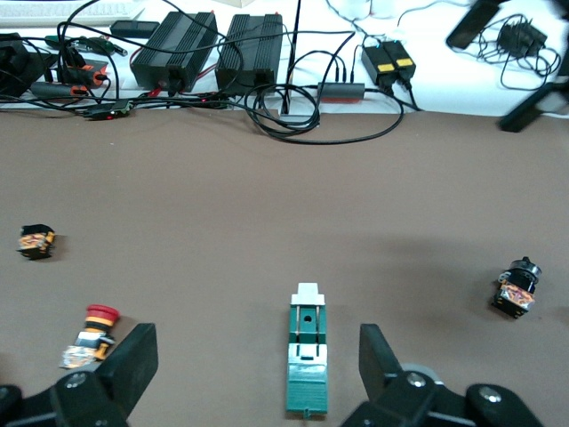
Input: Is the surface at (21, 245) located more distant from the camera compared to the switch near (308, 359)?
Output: Yes
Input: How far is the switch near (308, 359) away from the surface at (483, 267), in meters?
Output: 0.277
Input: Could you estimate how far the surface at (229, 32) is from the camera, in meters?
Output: 0.765
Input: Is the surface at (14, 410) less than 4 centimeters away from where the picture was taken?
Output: No
